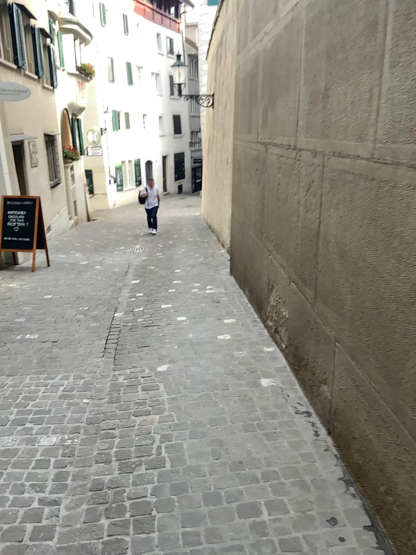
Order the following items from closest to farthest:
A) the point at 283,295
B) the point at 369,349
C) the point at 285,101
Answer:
the point at 369,349, the point at 285,101, the point at 283,295

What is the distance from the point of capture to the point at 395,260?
1.83 m

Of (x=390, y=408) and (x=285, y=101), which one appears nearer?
(x=390, y=408)

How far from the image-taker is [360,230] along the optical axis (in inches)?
85.3

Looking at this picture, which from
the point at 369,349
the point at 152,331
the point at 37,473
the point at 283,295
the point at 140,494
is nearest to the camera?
the point at 369,349

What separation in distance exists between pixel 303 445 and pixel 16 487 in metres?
1.43

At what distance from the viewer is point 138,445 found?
2704 mm

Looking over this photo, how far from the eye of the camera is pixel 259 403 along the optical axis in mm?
3111

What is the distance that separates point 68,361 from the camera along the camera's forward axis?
153 inches

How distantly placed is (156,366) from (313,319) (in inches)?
53.6

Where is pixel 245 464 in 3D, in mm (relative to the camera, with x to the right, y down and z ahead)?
(186, 922, 2485)

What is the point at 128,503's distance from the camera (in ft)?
7.34

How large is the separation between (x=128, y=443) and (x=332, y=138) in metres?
1.93

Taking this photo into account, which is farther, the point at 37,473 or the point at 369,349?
the point at 37,473

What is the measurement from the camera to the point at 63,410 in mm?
3109

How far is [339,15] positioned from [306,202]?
3.42 feet

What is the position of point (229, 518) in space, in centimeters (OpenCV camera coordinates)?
(9, 101, 212)

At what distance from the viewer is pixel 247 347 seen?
4.11 metres

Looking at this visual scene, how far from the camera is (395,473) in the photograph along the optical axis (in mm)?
1826

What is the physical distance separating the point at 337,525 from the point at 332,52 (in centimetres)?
218

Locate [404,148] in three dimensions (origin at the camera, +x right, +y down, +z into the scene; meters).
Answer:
(0.68, -0.45, 1.72)

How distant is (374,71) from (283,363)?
2.29 meters

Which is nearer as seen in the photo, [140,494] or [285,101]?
[140,494]
